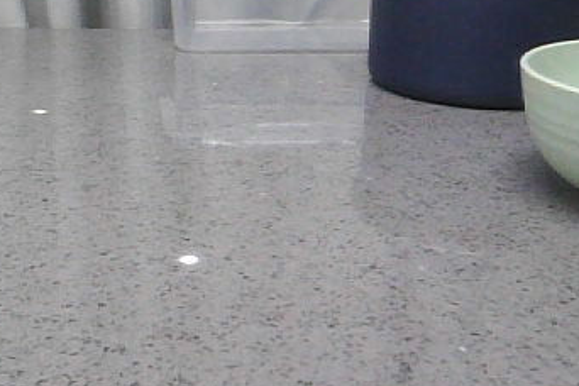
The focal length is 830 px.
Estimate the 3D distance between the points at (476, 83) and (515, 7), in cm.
4.7
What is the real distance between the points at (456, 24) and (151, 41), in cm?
36.8
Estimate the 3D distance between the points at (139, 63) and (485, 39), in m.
0.39
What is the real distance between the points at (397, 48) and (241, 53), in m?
0.16
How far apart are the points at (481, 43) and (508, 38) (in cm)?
1.5
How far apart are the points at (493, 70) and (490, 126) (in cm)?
3.2
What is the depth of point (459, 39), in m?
0.49
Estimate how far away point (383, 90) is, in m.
0.54
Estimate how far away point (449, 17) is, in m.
0.48
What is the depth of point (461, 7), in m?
0.48
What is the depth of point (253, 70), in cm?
65.2
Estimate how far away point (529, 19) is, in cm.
47.3
